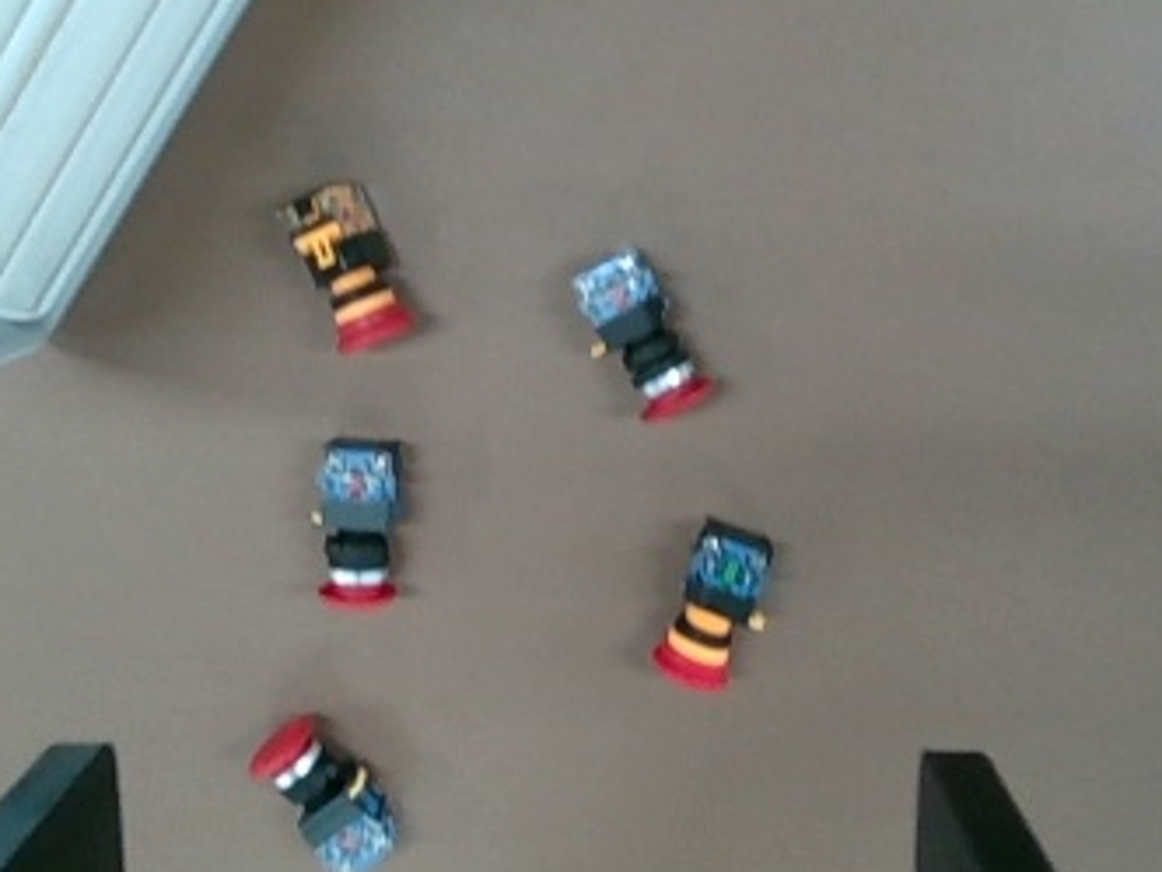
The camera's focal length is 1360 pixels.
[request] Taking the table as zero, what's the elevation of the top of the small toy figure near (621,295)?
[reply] ~1.2 inches
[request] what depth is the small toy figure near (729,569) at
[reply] ~25.0 inches
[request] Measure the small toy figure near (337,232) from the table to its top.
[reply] ~1.4 inches
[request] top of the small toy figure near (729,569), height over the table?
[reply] ~1.2 inches
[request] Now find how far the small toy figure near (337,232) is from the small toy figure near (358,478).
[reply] ~4.6 inches
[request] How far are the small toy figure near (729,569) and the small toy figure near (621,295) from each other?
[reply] ~5.4 inches
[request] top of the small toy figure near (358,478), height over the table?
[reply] ~1.1 inches
